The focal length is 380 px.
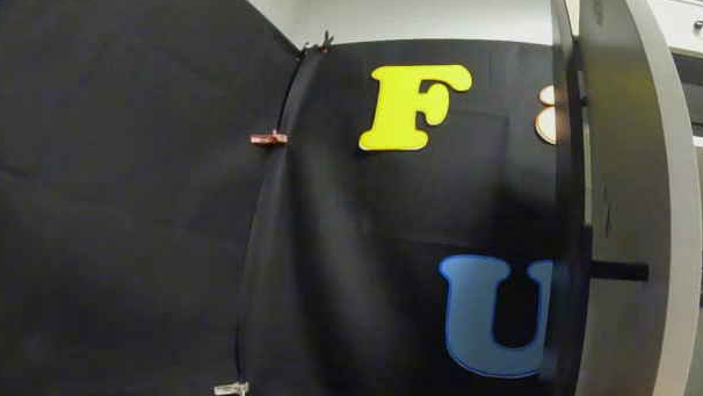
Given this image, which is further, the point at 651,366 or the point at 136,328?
the point at 136,328

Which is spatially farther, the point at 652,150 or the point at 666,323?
the point at 652,150

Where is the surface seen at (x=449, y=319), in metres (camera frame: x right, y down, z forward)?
(0.227, 0.324, 0.807)

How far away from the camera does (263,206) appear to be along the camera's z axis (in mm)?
1002

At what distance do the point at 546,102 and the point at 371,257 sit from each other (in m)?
0.666

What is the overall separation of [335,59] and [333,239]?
0.706m

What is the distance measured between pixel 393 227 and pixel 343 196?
0.169 m

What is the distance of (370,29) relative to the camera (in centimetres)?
124.5

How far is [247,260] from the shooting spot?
3.109 ft

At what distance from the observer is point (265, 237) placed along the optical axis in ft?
3.198

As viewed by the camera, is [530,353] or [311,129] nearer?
[530,353]

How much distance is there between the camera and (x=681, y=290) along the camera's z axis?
0.104 metres

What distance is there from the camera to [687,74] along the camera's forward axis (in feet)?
1.226

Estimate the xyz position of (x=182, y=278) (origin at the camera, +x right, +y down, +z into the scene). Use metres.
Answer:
(-0.385, 0.179, 0.755)

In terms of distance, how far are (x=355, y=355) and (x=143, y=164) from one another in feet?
2.368

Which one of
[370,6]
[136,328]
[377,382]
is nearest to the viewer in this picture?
[136,328]

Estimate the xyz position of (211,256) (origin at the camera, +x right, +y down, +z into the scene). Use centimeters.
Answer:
(-34.0, 14.0, 84.1)

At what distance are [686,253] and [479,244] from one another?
756 mm

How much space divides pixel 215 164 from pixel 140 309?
412 millimetres

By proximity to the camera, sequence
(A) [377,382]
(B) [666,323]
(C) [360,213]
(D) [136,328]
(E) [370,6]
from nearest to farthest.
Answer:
(B) [666,323], (D) [136,328], (A) [377,382], (C) [360,213], (E) [370,6]

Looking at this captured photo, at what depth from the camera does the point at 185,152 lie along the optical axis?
0.787 m

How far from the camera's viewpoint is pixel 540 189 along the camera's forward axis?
0.821m

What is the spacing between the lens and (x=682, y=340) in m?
0.096
